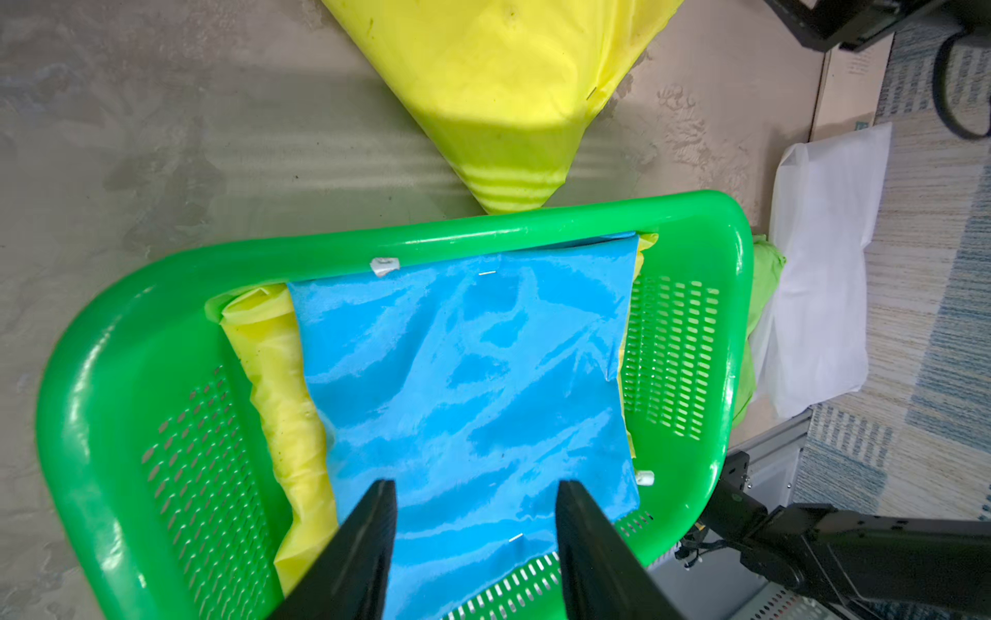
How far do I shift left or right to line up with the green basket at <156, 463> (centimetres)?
12.5 left
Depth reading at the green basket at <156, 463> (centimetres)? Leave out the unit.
13.2
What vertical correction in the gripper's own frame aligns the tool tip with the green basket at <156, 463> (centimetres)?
2.3 down
